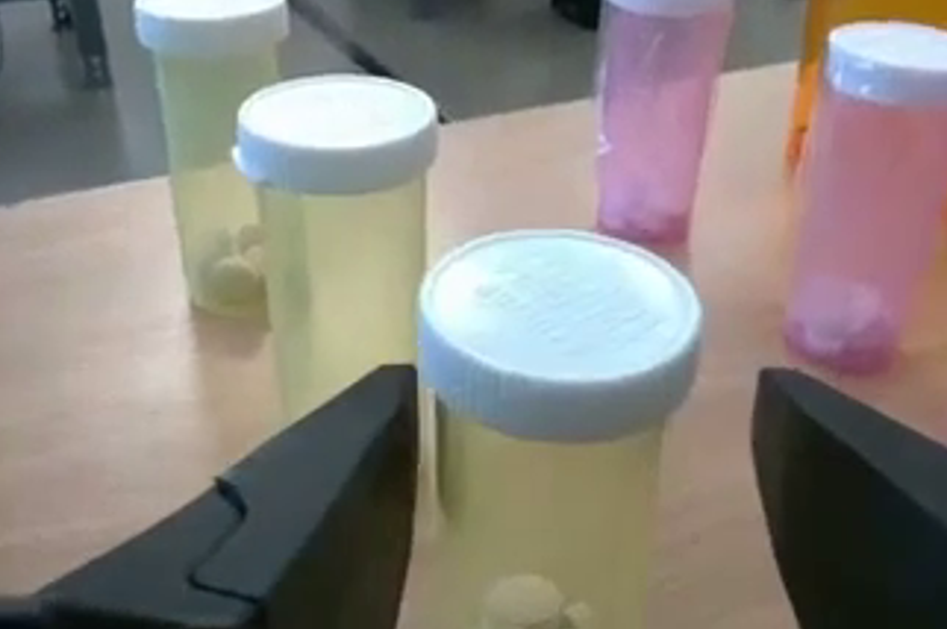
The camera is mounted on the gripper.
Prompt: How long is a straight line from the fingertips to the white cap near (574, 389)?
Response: The white cap near (574, 389) sits 1.8 cm from the gripper's fingertips.

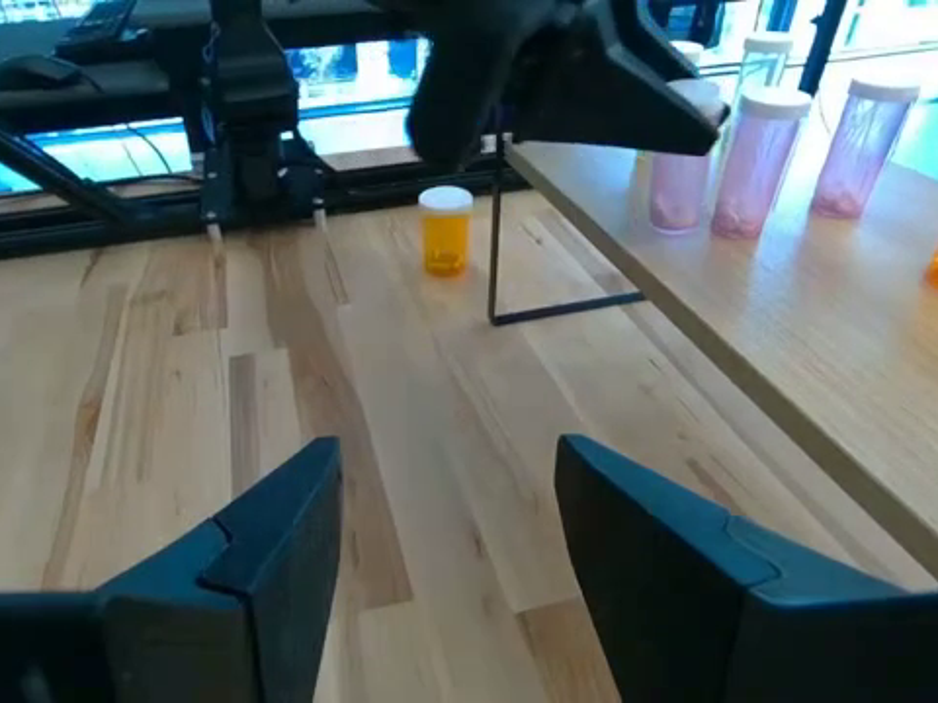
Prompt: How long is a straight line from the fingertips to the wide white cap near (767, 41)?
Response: The wide white cap near (767, 41) sits 35.5 cm from the gripper's fingertips.

